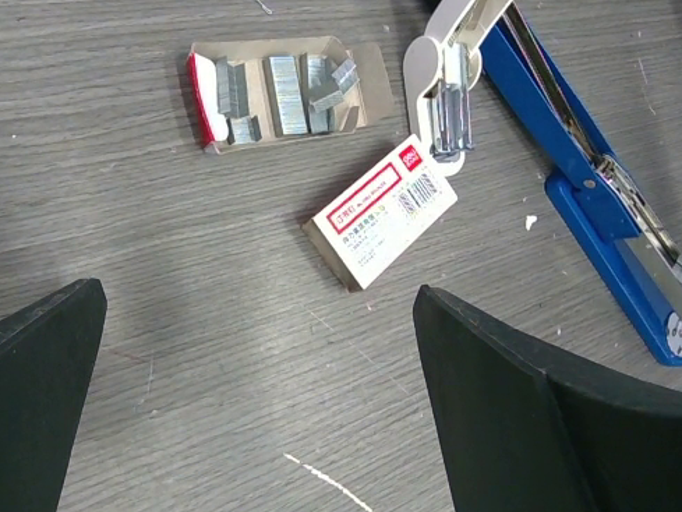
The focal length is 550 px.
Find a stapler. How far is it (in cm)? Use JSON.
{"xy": [579, 182], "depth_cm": 29.2}
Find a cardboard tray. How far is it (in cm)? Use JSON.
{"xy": [366, 73], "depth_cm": 24.7}
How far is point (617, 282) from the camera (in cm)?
31.5
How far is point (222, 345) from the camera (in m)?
0.22
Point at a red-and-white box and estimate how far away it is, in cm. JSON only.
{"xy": [384, 208], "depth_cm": 23.8}
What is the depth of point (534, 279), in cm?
29.6
